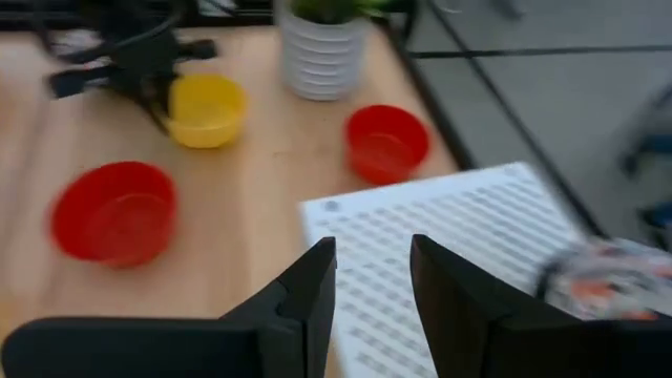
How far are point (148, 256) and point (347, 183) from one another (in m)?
0.243

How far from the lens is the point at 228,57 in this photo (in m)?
0.570

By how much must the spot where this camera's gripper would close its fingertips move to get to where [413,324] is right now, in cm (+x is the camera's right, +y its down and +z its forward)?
(3.8, 6.7, 11.0)

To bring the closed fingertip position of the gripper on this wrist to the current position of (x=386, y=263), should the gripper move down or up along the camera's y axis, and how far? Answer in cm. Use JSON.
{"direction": "down", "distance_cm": 3.2}

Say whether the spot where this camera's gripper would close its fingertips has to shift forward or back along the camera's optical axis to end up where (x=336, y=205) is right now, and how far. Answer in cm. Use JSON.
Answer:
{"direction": "forward", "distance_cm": 15.5}

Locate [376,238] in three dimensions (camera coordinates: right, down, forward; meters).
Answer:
(0.029, 0.034, 0.251)

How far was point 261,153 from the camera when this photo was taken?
461 mm

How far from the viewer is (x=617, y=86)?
7.193 feet

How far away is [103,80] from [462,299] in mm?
429

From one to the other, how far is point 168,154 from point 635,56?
3.239 m

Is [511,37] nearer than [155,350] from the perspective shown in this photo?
No

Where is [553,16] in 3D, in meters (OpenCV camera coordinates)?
(1.692, -1.379, 2.637)

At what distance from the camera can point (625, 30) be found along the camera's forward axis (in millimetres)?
2637

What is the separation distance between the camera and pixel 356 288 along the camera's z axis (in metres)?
0.228

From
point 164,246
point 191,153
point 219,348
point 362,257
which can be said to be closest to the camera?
point 219,348

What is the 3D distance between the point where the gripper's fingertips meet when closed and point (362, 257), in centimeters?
13.6

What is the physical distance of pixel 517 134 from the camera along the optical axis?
1.813 meters

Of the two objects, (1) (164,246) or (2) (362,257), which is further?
(1) (164,246)

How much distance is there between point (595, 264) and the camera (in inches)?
7.83

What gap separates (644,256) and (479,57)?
2323 mm

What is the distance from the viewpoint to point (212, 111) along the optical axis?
0.475 metres

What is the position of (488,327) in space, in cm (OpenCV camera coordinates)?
(2.7, 2.4, 6.0)

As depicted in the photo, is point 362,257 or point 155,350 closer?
point 155,350

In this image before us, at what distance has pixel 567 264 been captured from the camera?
187mm

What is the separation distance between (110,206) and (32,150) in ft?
0.484

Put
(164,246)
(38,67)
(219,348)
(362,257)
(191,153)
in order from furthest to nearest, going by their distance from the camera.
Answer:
(38,67)
(191,153)
(164,246)
(362,257)
(219,348)

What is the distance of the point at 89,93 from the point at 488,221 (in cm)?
55.1
